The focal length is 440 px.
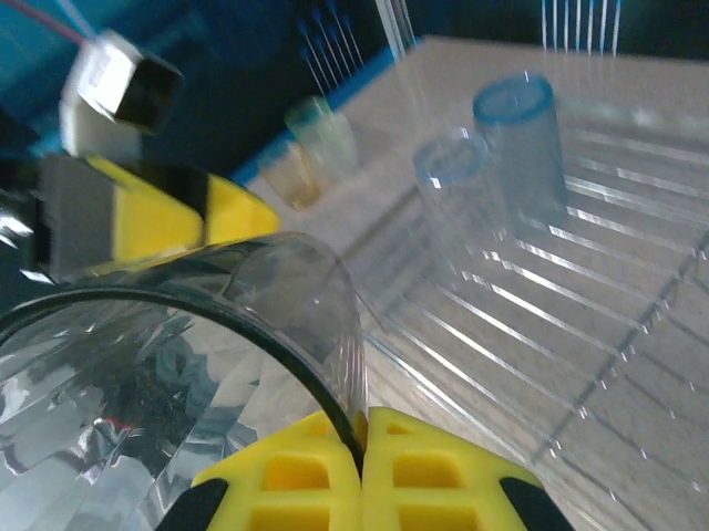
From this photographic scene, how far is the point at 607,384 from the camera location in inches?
13.99

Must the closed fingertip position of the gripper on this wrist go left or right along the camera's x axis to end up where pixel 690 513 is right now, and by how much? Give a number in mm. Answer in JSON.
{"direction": "right", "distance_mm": 223}

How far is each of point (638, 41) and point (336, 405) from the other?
0.721 m

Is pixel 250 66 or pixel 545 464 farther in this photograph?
pixel 250 66

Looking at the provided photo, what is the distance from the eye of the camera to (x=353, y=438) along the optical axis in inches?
2.91

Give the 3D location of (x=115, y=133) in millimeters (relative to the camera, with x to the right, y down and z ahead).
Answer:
(-142, -81, 254)

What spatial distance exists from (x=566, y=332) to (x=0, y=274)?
2.552 ft

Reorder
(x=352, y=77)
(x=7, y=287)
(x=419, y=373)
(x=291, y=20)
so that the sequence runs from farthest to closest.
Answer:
(x=352, y=77) > (x=291, y=20) > (x=7, y=287) > (x=419, y=373)

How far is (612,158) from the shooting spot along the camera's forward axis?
500mm

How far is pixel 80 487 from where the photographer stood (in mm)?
112

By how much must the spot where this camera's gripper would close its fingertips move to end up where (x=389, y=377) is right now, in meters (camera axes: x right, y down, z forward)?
(0.032, 0.073, 0.339)

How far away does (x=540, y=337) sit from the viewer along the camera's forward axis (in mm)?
401

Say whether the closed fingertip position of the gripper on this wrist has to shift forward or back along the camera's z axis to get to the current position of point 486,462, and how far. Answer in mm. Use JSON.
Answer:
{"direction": "back", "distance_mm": 27}

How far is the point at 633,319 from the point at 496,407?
14.5 centimetres

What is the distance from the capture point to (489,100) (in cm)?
37.7

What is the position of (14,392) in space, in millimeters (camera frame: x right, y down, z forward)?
(-82, 29, 103)

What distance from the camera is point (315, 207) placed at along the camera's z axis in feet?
2.117

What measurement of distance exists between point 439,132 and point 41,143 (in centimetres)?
57.7

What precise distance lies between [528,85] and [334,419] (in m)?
0.375

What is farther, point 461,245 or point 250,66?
point 250,66

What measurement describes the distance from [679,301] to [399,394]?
0.262 meters

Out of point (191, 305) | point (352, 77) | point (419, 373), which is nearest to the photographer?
point (191, 305)

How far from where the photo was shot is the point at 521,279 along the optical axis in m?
0.446

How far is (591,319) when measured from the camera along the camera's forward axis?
39.4cm

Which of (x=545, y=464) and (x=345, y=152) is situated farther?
(x=345, y=152)

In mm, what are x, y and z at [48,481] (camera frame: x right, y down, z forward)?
(-78, 53, 108)

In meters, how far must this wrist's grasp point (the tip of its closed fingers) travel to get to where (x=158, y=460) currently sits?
0.070
